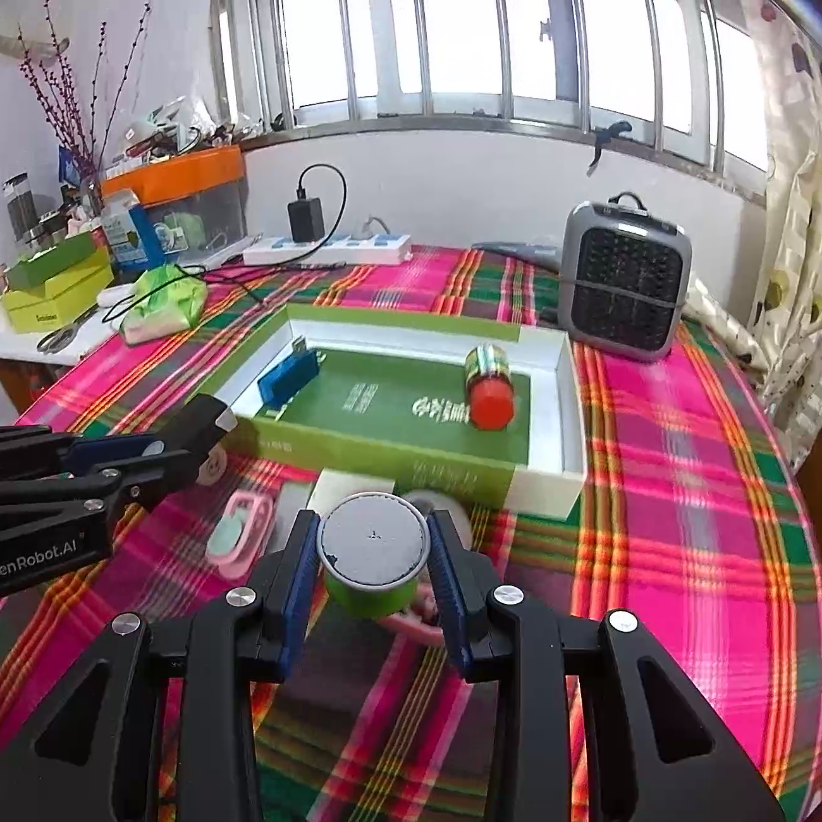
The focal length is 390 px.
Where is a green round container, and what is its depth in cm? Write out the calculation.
Position in the image: (375, 559)
Endpoints: (323, 566), (430, 541)
Span in pixels = sqrt((430 - 323)^2 + (566 - 541)^2) = 110 px
True span ≈ 3.1 cm
Depth = focal length * true span / span in pixels = 390 * 3.1 / 110 = 11.0 cm
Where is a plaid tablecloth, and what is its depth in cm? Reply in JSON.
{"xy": [688, 538], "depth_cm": 16.1}
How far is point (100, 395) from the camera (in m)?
0.320
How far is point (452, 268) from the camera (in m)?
0.472
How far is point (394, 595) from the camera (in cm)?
10.6
